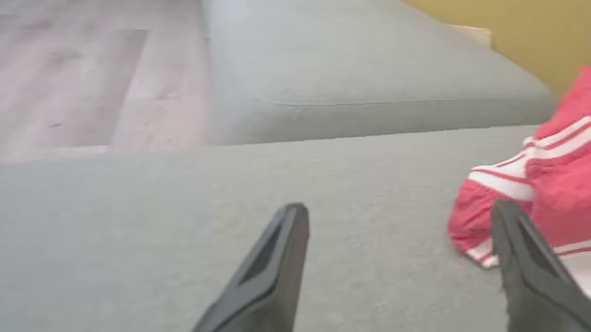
Of the surface at 179,165 and the surface at 56,208, the camera is farther from the surface at 179,165.
Of the surface at 81,293 and the surface at 556,13, the camera is farther from the surface at 556,13.
Of the surface at 425,75 and the surface at 252,33, the camera is farther from the surface at 252,33.
Along the camera's viewing axis, the surface at 455,99 is 27.7 inches out.
In the real scene, the surface at 81,293 and the surface at 252,33 are separated by 28.5 inches, point to point.
From the surface at 455,99 to the surface at 179,165 it is 17.8 inches.
